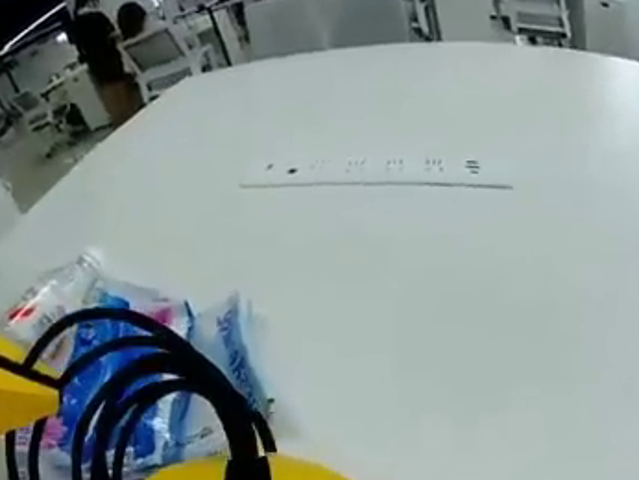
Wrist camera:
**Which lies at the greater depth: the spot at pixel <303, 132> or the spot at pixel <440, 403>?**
spot at pixel <303, 132>

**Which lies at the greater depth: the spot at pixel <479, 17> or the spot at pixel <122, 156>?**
spot at pixel <479, 17>

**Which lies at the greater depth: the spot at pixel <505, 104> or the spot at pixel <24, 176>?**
spot at pixel <24, 176>

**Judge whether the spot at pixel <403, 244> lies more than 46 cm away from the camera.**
no

